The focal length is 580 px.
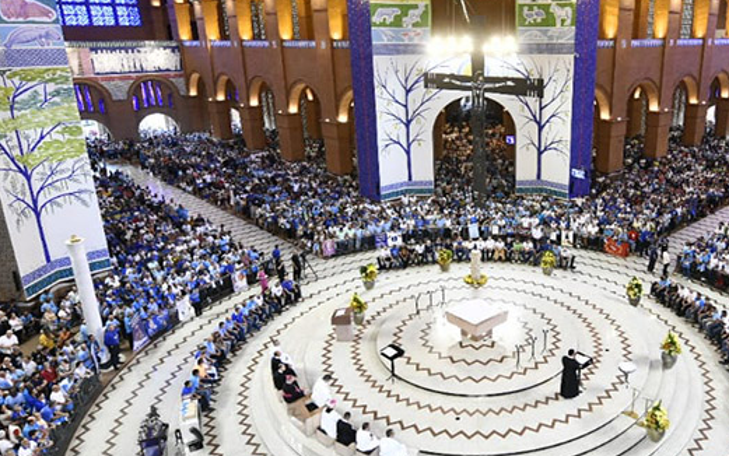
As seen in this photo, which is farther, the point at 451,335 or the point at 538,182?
the point at 538,182

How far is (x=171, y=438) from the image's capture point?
12.3m

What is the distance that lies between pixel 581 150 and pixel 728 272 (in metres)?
8.59

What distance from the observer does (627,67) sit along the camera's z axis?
79.0 feet

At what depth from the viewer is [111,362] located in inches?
591

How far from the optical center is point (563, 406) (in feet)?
35.9

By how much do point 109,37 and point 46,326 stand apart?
2850 cm

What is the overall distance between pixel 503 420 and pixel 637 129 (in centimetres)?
2671

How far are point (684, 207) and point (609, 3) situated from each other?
31.6ft

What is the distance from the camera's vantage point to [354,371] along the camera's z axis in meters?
13.2

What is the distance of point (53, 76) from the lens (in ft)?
56.4

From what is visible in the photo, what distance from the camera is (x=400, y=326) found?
48.4ft

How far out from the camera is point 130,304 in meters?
16.7

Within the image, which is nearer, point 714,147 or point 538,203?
point 538,203

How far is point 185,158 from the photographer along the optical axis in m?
32.3

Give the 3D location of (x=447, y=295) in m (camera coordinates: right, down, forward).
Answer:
(2.48, 1.90, 16.33)

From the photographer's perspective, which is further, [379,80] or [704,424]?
[379,80]

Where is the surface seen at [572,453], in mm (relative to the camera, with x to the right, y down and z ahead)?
(3717, 3967, 9821)

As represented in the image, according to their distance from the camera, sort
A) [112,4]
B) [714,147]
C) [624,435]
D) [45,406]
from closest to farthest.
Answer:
1. [624,435]
2. [45,406]
3. [714,147]
4. [112,4]

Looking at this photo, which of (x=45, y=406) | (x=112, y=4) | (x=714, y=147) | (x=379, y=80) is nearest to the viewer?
(x=45, y=406)

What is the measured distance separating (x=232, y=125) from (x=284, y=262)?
19874 millimetres

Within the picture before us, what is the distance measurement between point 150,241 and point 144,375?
22.6 feet

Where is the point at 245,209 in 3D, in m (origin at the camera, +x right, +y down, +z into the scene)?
(-4.37, -0.82, 24.18)
